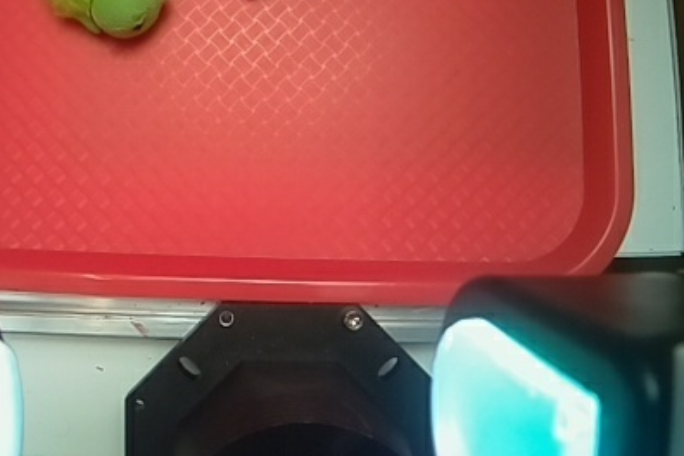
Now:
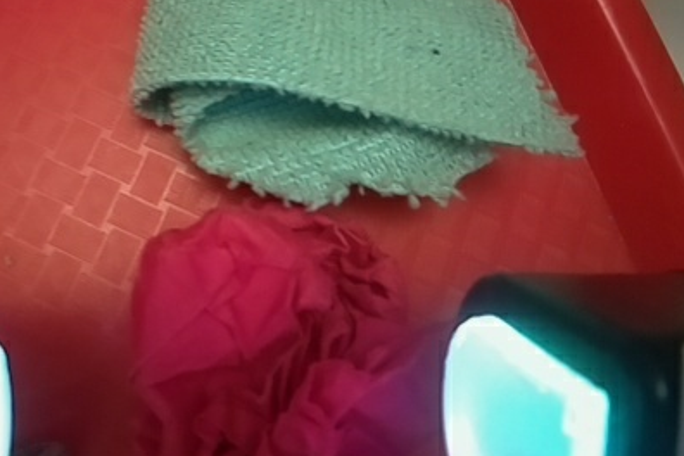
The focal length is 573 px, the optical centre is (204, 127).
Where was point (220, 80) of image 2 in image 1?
out of view
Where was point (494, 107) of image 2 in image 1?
out of view
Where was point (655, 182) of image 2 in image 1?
out of view
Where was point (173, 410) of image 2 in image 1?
out of view
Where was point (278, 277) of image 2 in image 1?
out of view
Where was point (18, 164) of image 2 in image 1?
out of view
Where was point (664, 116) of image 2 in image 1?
out of view
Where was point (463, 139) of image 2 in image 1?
out of view
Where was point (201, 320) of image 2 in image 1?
out of view
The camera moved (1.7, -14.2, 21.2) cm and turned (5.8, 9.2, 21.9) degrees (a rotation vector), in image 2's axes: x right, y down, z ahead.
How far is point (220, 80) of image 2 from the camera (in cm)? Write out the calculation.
In image 1: out of view, so can't triangulate
Estimated depth ≈ 9.2 cm
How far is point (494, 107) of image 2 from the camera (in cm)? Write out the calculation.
In image 1: out of view, so can't triangulate
Estimated depth ≈ 9.5 cm
